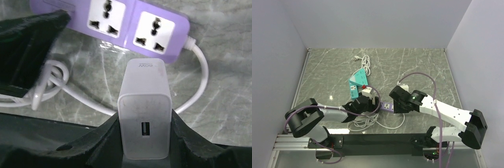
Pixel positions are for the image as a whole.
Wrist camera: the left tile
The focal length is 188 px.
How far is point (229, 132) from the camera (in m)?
0.26
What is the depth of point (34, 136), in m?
0.31
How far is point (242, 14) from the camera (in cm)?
19.2
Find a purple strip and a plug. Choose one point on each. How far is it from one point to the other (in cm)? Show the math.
Purple strip: at (132, 10), depth ≈ 17.6 cm
Plug: at (143, 96), depth ≈ 10.5 cm
Offset in the image plane ≈ 8.0 cm
Depth offset = 17.6 − 10.5 = 7.1 cm
Total distance = √(offset in the image plane² + depth offset²) = √(8.0² + 7.1²) = 10.7 cm
